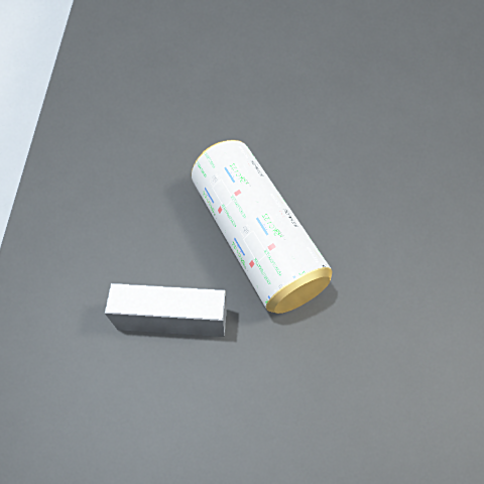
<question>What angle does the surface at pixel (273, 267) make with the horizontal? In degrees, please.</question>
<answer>approx. 32°</answer>
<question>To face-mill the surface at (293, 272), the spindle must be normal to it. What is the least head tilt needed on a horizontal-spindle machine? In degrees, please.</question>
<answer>approx. 79°</answer>
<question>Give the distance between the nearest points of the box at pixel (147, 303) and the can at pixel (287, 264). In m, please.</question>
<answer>approx. 0.021 metres</answer>
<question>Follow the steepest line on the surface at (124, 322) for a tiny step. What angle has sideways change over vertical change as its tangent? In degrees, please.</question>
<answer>approx. 0°</answer>
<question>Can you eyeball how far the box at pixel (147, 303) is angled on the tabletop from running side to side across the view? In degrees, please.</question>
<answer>approx. 3°</answer>
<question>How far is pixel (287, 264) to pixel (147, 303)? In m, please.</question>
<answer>approx. 0.097 metres</answer>
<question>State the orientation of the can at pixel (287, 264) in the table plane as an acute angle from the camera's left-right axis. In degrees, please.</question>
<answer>approx. 62°</answer>
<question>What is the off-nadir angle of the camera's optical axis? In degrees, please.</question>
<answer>approx. 29°</answer>
